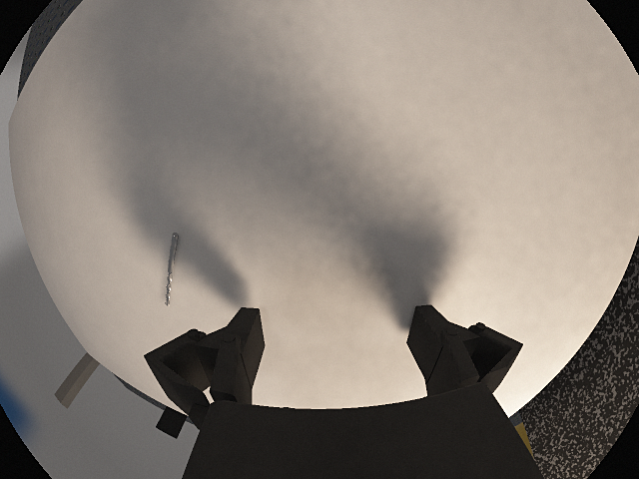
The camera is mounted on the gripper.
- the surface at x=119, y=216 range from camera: 95 mm.
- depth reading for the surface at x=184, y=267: 103 mm.
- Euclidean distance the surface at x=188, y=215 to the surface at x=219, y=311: 57 mm.
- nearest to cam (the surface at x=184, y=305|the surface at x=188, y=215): The surface at x=188, y=215.
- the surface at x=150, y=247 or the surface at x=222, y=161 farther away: The surface at x=150, y=247.
